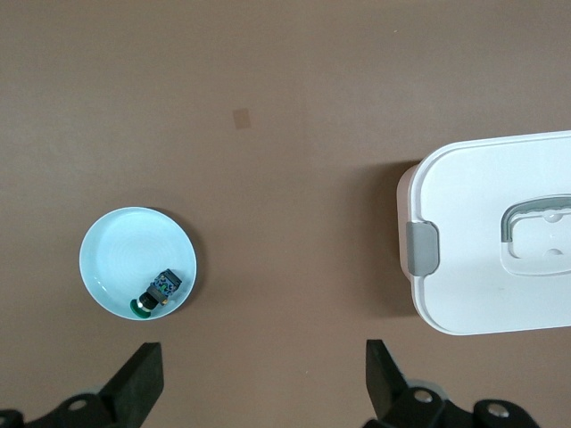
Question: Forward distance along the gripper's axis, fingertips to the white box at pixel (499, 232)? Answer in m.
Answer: 0.240 metres

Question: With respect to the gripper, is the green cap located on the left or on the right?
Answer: left

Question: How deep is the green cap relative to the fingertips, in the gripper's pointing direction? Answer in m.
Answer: 0.370 metres

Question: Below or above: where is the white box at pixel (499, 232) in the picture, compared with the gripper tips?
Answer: above

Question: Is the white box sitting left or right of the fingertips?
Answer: right

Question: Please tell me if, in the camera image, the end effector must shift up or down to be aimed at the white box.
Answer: up

